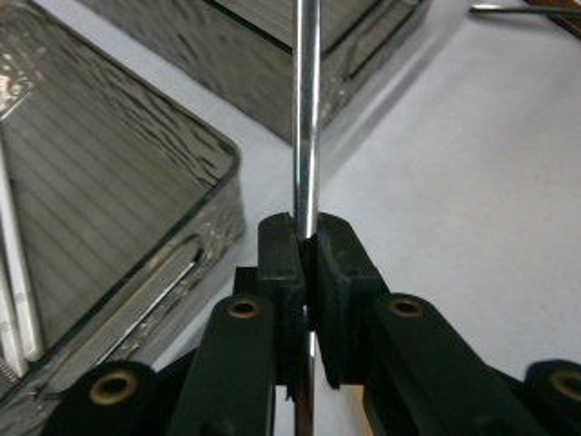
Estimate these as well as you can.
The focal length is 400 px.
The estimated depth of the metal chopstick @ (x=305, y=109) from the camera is 9 centimeters.
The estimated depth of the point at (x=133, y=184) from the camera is 23 centimeters.
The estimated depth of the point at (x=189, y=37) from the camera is 22 centimeters.
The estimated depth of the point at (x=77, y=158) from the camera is 24 centimeters.
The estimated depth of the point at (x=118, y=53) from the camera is 27 centimeters.
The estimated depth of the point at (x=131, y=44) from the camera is 27 centimeters.
